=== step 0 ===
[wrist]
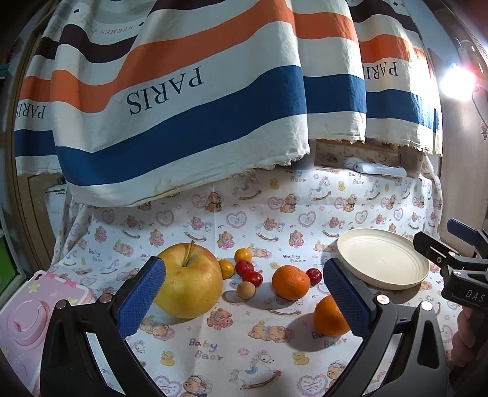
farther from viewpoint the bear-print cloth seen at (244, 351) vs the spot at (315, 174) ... the spot at (315, 174)
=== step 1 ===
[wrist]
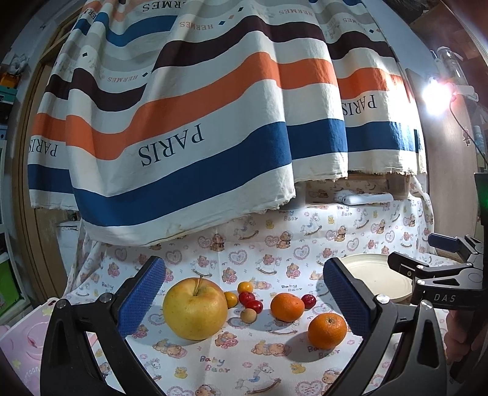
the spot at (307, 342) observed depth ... 0.18 meters
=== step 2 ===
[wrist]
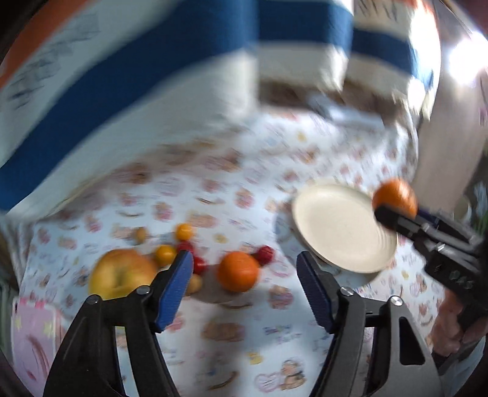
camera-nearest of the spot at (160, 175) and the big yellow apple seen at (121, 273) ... the big yellow apple seen at (121, 273)
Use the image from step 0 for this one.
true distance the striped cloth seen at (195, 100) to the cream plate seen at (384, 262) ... 0.41 meters
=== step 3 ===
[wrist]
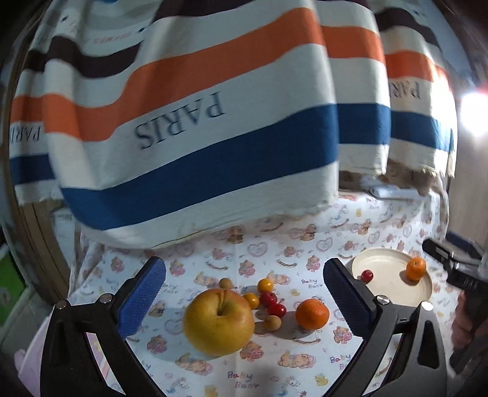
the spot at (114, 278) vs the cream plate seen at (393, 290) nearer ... the cream plate seen at (393, 290)
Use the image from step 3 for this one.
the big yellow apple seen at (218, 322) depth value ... 0.17 meters
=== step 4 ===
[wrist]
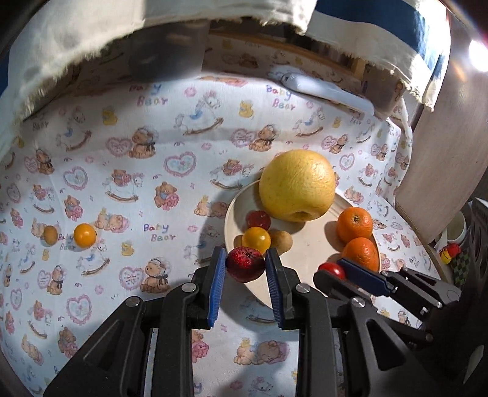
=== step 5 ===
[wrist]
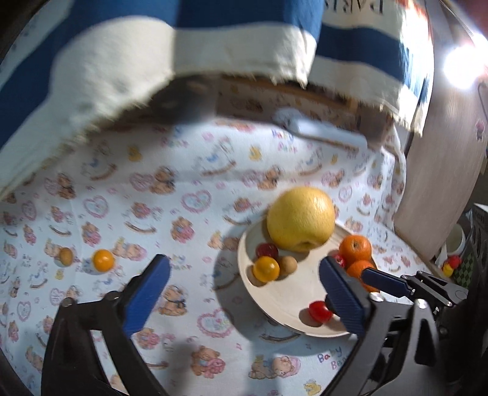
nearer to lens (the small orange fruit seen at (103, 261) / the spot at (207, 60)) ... the spot at (207, 60)
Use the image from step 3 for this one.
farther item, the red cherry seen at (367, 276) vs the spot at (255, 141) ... the red cherry seen at (367, 276)
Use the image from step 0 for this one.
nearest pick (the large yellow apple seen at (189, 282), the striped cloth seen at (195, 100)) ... the large yellow apple
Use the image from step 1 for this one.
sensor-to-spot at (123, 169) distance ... 0.28 meters
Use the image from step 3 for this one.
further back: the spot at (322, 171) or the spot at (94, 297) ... the spot at (94, 297)
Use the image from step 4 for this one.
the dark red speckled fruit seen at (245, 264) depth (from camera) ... 0.11 meters
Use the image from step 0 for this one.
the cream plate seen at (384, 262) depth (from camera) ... 0.26 meters
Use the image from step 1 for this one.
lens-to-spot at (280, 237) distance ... 0.36 meters
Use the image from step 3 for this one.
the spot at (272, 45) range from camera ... 0.17 meters
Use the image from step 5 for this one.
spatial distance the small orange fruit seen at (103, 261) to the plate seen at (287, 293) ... 0.21 meters
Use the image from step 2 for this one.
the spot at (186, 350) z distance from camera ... 0.15 meters
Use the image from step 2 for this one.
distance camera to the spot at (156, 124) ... 0.13 meters
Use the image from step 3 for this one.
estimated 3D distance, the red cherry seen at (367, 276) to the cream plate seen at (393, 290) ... 0.07 meters
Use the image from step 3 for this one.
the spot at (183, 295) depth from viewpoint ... 0.29 meters
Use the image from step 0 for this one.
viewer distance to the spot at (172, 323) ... 0.18 meters
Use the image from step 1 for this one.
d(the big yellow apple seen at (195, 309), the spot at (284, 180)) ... 0.20 meters
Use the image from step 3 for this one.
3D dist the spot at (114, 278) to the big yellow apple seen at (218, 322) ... 0.27 meters
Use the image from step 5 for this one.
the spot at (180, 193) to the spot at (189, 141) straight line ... 0.07 meters
